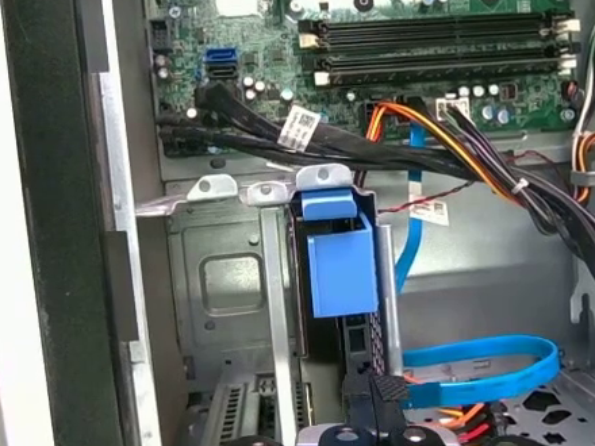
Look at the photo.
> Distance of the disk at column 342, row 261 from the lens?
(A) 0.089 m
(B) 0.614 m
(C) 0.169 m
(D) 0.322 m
C
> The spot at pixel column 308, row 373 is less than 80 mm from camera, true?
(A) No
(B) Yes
A
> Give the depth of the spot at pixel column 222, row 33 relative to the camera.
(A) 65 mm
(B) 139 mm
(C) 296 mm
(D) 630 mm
C
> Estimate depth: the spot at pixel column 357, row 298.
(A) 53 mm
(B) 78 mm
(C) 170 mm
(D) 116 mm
C
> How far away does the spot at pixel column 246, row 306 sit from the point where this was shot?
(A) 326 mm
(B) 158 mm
A
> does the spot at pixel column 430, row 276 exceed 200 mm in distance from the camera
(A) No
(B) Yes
B
